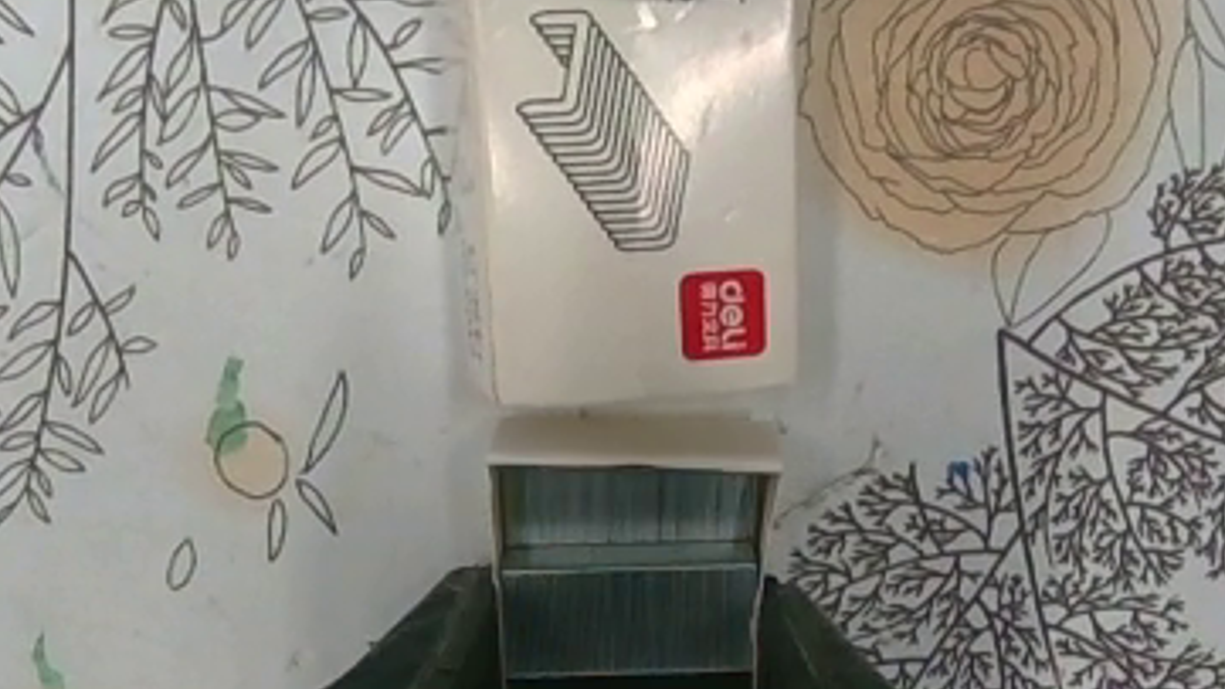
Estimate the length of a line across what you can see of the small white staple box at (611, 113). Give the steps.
Actual size ≈ 3.0 cm
Endpoints: (466, 119), (792, 107)
Size in pixels = √((792 - 466)² + (119 - 107)²) = 326 px
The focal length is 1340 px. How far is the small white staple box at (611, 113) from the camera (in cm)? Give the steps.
Distance from the camera = focal length × actual size / size in pixels = 1340 × 3.0 / 326 = 12.3 cm
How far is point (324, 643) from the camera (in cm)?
15.1
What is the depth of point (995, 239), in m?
0.145
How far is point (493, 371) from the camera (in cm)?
12.9
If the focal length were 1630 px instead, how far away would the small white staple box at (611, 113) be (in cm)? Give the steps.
Distance from the camera = focal length × actual size / size in pixels = 1630 × 3.0 / 326 = 15.0 cm
